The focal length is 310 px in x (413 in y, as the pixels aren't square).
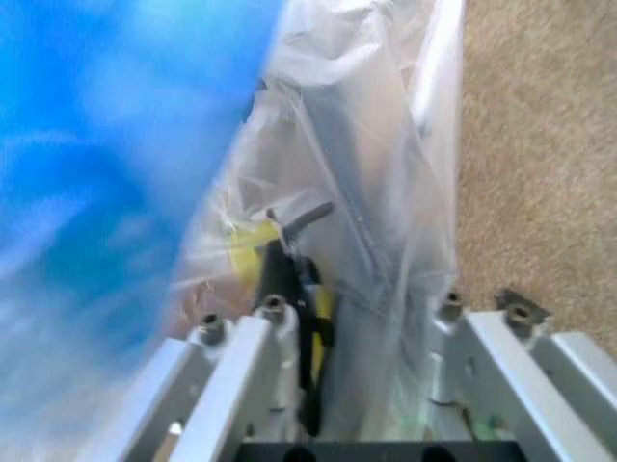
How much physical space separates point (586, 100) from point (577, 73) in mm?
24

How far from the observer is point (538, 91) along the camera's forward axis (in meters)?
0.32

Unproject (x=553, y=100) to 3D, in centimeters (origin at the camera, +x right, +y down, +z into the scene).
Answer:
(25.0, -10.0, 31.3)

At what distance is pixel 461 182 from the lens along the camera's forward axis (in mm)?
336

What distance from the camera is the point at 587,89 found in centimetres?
30.2

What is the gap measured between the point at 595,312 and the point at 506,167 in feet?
0.40

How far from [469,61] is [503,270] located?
0.19m

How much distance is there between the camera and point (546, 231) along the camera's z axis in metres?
0.29

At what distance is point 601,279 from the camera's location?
0.847 feet

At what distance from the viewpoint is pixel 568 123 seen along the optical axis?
0.30 meters

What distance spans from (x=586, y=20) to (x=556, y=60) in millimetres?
38

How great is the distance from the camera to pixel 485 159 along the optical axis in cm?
32.9

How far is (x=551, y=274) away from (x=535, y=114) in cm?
12.7

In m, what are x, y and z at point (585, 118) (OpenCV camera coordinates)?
(0.267, -0.082, 0.297)

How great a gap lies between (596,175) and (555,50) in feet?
0.36

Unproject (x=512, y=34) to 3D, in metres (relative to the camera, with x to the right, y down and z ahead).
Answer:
(0.231, -0.167, 0.347)

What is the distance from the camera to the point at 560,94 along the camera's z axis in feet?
1.02

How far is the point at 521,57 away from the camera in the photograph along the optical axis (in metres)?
0.34
